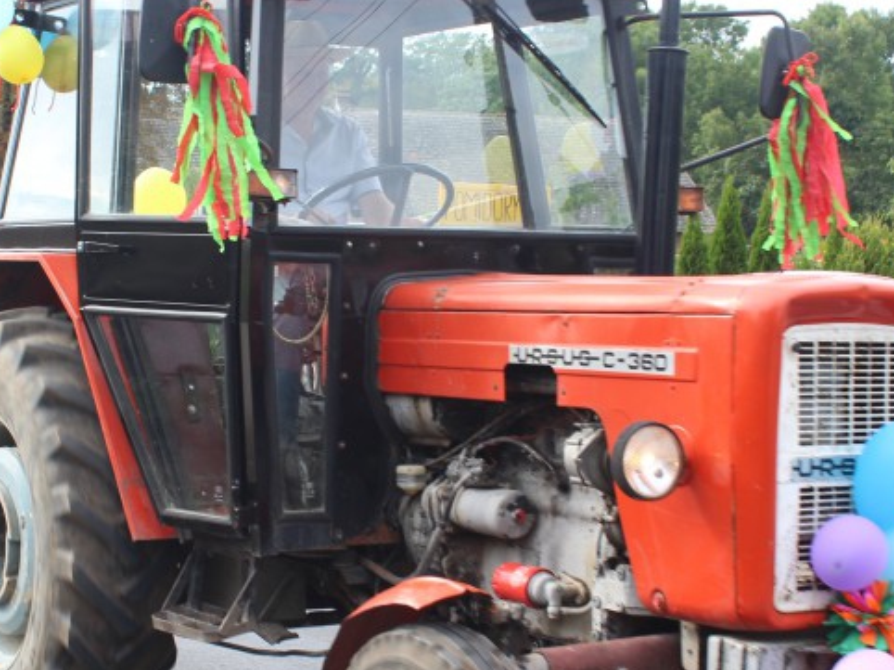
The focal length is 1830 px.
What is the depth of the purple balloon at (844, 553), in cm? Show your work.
Edges: (809, 553), (888, 553)
True size: about 18.0 cm
Size in pixels = 888 - 809 = 79 px
Distance = focal length * true size / size in pixels = 1830 * 18.0 / 79 = 417.0 cm
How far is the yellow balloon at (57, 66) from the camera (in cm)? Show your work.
Edges: (61, 33), (61, 93)
True size: about 19.7 cm
Size in pixels = 93 - 33 = 60 px
Distance = focal length * true size / size in pixels = 1830 * 19.7 / 60 = 600.9 cm
